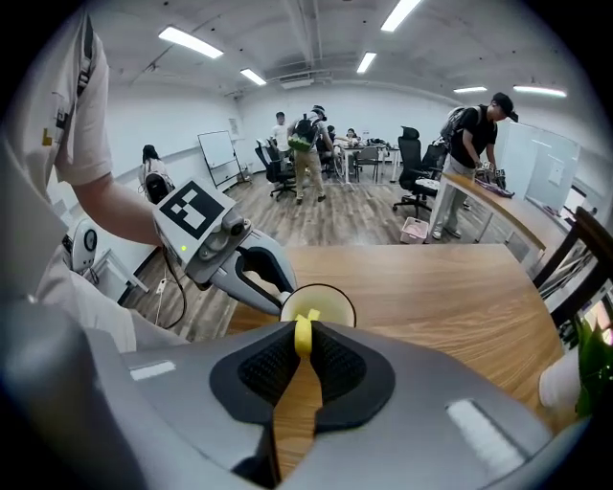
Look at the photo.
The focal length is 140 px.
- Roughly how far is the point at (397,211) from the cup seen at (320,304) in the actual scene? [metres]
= 2.28
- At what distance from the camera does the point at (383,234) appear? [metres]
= 1.56
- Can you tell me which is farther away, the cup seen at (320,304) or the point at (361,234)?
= point at (361,234)
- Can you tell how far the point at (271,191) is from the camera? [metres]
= 2.96
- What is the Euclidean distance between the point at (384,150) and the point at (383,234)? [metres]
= 2.25
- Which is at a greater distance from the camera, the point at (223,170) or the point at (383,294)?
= point at (223,170)
